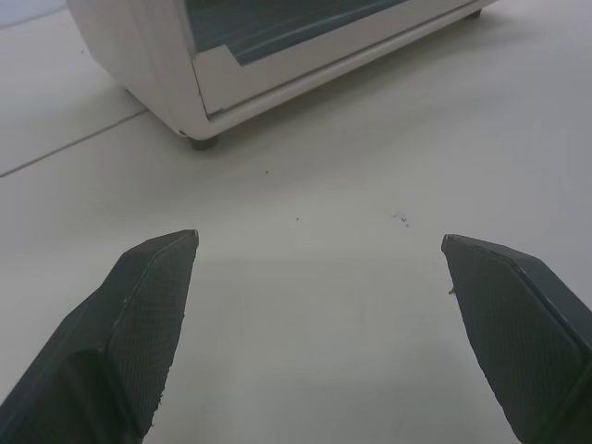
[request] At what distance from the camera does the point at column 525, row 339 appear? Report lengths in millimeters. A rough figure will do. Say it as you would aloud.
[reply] Sixty-seven millimetres
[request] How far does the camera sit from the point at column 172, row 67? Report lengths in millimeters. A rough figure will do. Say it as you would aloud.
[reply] One hundred fifty-four millimetres
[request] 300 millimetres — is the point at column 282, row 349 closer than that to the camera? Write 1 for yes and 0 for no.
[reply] 1
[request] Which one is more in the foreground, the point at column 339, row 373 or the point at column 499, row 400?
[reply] The point at column 499, row 400
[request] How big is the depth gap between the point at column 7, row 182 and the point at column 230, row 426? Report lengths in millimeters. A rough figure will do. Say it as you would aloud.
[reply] One hundred three millimetres
